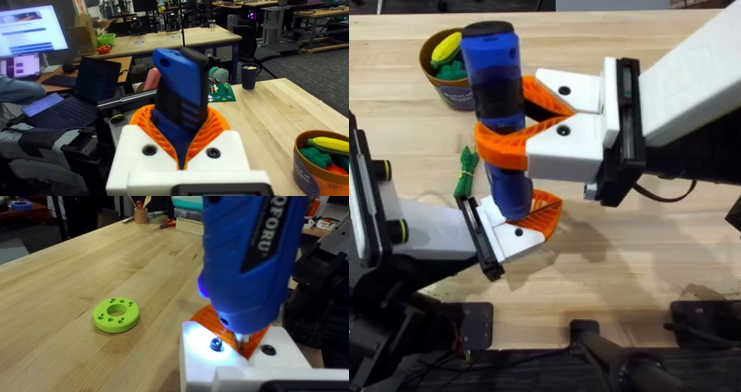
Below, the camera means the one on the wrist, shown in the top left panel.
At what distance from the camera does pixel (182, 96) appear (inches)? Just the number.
4.7
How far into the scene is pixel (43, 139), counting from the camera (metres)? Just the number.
0.370
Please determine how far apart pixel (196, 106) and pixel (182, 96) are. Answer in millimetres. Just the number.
10
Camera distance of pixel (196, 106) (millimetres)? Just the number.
119
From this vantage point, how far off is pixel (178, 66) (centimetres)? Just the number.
11.4
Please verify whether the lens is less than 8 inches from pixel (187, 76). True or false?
True
